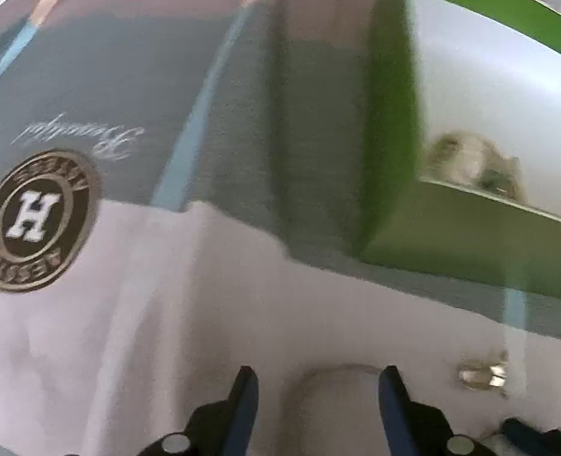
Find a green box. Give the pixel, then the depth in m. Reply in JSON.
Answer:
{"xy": [527, 255], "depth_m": 0.126}

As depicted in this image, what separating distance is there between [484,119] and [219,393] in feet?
0.74

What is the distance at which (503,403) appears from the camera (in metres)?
0.14

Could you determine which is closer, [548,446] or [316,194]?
[548,446]

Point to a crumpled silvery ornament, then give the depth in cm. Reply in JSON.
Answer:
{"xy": [485, 376], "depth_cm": 14.3}

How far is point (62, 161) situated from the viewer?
177 mm

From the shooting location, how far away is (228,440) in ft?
0.25

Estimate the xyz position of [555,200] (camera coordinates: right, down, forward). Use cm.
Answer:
(17.6, -2.5, 19.0)

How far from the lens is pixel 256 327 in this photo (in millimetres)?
139

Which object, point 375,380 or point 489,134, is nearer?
point 375,380

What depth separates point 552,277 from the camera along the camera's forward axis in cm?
13.9

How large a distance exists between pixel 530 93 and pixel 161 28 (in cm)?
28.4

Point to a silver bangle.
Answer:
[342, 431]

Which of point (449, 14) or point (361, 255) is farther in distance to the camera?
point (449, 14)

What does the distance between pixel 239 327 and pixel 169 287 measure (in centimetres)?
3.7

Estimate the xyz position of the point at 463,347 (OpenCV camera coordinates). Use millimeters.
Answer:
(85, 54, 149)

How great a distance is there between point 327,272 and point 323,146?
6.9cm

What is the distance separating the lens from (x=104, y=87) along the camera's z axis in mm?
201

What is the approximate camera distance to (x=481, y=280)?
160mm

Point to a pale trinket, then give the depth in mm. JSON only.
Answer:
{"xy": [472, 164], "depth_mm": 141}

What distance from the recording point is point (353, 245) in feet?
0.54
